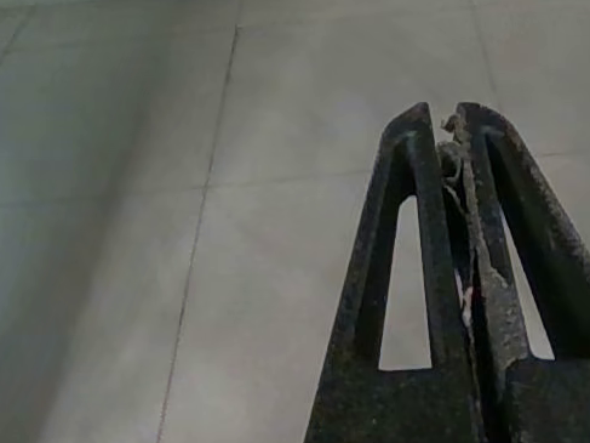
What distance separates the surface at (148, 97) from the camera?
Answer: Looks like 1.858 metres.
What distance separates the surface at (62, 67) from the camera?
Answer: Looks like 1.994 metres.
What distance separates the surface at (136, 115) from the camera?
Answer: Looks like 1.827 metres.
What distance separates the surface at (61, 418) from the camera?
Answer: Looks like 1.322 metres.
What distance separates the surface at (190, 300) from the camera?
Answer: Looks like 1.436 metres.
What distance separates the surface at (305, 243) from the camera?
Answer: Looks like 1.489 metres.
